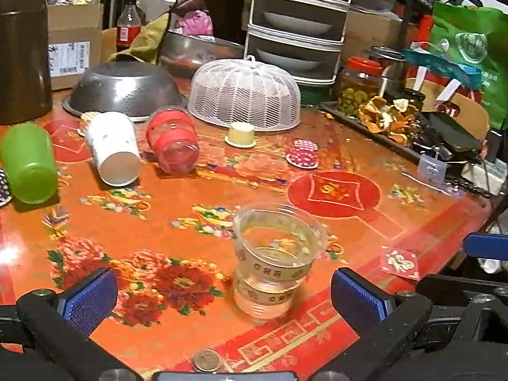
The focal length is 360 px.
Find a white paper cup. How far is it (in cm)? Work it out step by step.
Position in the image: (113, 148)
Endpoints: (91, 153), (137, 144)
Apparent span = √((137 - 91)² + (153 - 144)²) = 47 px
Physical span ≈ 5.6 cm
Distance = focal length × physical span / apparent span = 360 × 5.6 / 47 = 42.9 cm
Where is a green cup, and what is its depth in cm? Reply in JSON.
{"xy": [28, 163], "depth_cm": 34.6}
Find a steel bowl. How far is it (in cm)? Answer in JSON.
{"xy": [125, 90], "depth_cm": 61.3}
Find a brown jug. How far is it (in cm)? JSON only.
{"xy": [10, 51], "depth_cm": 51.0}
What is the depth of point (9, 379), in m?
0.052
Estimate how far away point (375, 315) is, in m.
0.102
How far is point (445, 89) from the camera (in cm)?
94.1
